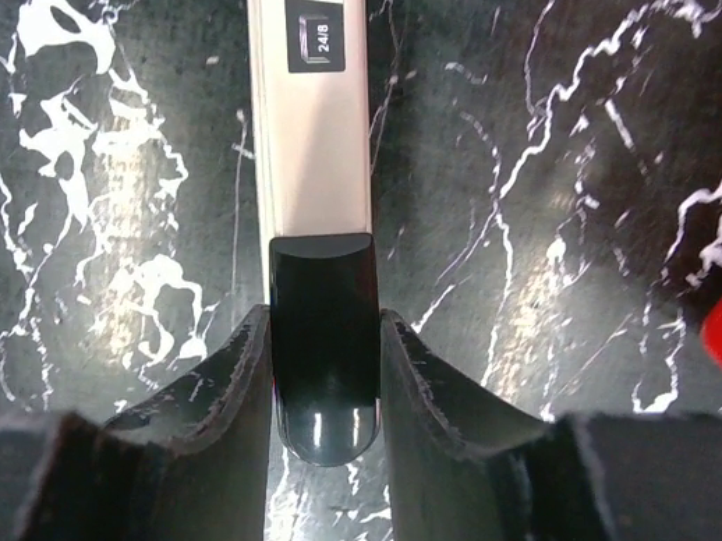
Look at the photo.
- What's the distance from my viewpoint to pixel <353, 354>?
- Approximately 0.132 meters.
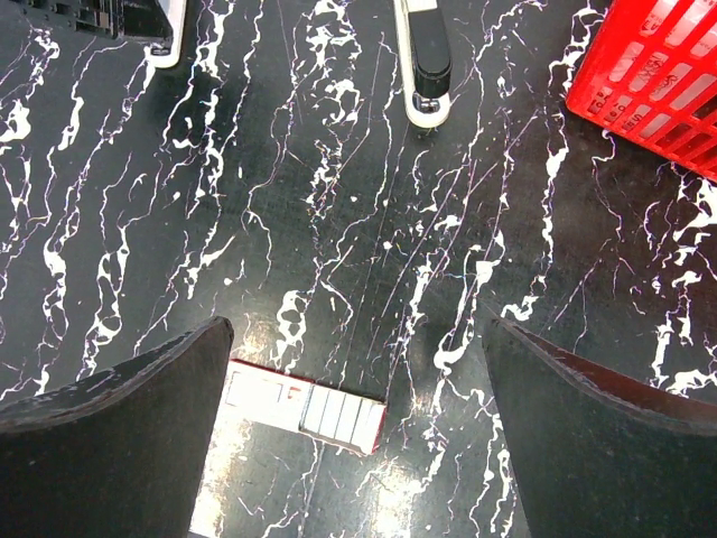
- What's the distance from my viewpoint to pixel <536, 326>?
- Approximately 0.344 meters.
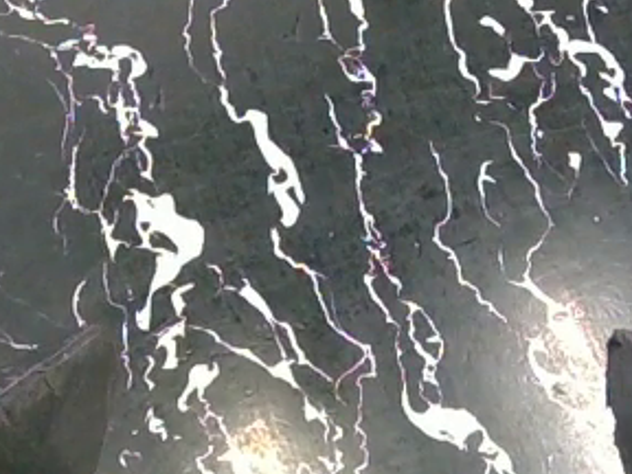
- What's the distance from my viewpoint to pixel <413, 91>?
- Approximately 0.365 meters.
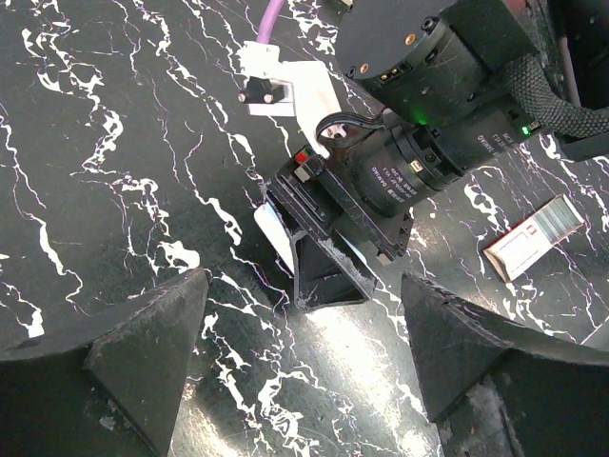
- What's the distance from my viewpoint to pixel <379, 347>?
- Approximately 0.344 meters.
